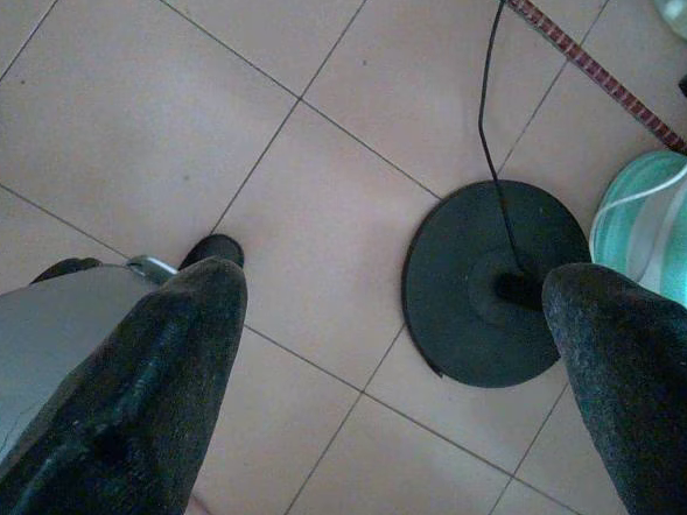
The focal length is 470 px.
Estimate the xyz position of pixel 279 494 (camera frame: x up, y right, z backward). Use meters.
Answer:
(-0.346, -0.093, -0.696)

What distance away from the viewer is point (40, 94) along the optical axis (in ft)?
1.891

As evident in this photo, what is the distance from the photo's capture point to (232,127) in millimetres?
619

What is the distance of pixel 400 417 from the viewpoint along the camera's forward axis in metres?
0.718

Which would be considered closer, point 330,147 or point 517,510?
point 330,147

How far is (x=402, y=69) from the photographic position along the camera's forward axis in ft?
2.119

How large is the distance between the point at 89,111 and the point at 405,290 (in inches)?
18.69

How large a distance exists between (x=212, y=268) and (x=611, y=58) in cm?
81.0

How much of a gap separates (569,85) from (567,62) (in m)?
0.035

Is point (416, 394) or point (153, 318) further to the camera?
point (416, 394)

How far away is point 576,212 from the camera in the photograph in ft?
2.355

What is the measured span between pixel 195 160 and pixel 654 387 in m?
0.618

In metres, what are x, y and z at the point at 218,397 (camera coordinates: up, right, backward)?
(-0.026, -0.023, -0.090)

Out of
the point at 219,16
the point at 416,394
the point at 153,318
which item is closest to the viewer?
the point at 153,318

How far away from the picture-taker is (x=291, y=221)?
650 millimetres

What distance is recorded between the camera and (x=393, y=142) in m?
0.661

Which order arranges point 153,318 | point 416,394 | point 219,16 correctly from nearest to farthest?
point 153,318 < point 219,16 < point 416,394

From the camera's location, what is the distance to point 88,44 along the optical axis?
0.576 metres

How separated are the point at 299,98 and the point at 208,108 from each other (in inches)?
4.68

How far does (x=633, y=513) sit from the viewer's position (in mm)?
73

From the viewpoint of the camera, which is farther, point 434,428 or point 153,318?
point 434,428

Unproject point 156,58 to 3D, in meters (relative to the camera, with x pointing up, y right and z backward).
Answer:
(0.249, -0.233, -0.591)

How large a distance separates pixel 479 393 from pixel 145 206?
21.98 inches
